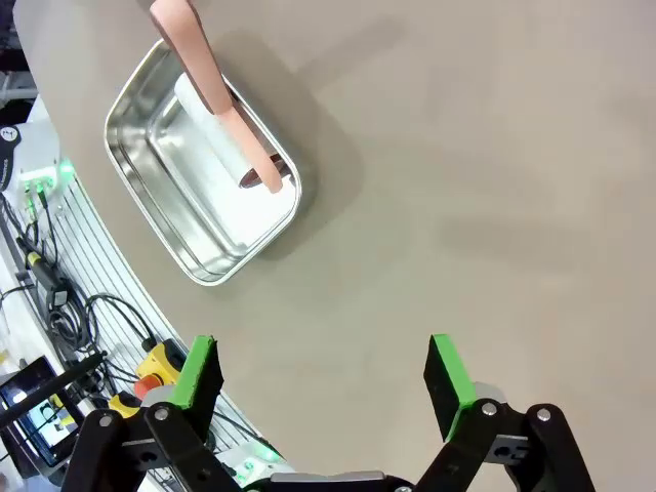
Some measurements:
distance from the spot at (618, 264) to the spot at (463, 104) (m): 0.172
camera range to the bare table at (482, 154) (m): 0.243
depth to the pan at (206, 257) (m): 0.296
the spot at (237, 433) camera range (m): 0.587
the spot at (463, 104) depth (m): 0.238
